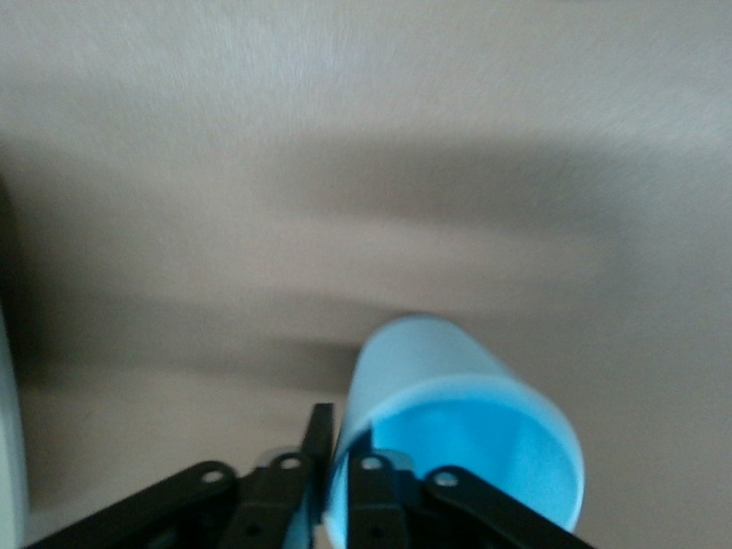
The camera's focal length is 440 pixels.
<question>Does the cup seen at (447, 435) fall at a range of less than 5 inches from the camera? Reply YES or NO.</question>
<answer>NO</answer>
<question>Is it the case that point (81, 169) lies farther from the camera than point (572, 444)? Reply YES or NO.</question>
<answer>YES</answer>
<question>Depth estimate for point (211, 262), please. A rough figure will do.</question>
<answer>8 inches</answer>
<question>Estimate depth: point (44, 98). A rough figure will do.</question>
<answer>7 inches</answer>
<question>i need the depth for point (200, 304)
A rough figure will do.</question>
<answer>8 inches</answer>
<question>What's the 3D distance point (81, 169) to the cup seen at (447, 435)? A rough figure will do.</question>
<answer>8 inches</answer>
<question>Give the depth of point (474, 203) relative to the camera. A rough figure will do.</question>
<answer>7 inches</answer>
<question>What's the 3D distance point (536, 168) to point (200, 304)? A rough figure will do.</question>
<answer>6 inches</answer>
